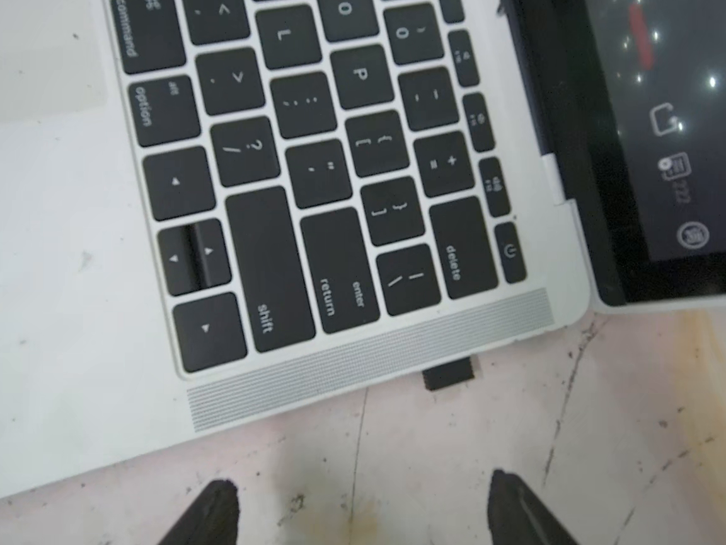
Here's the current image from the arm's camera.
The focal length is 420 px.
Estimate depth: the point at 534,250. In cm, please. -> About 12.9cm.
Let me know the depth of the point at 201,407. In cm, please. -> Depth: 11.1cm.
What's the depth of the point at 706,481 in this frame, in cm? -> Approximately 14.6cm.
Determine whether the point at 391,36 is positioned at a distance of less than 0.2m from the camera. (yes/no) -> yes
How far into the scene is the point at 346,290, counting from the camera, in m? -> Depth: 0.119m.
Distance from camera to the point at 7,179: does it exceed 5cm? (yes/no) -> yes
